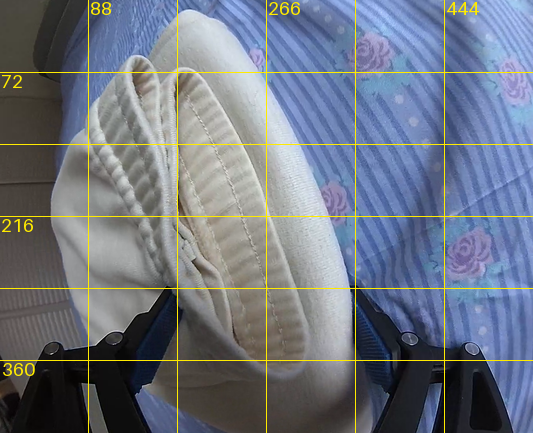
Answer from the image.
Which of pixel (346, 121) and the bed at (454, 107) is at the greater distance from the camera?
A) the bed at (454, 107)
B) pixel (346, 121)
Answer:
B
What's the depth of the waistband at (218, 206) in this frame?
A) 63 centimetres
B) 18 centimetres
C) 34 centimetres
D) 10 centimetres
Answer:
D
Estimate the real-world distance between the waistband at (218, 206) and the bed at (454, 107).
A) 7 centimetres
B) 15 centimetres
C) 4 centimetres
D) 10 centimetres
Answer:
D
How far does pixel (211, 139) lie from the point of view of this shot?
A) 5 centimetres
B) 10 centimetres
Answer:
B
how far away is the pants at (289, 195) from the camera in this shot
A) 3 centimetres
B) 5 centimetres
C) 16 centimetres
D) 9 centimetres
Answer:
D
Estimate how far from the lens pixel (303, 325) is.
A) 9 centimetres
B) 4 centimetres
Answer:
A
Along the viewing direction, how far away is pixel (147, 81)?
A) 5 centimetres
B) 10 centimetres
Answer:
B
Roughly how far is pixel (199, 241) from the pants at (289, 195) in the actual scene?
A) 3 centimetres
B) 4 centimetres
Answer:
B
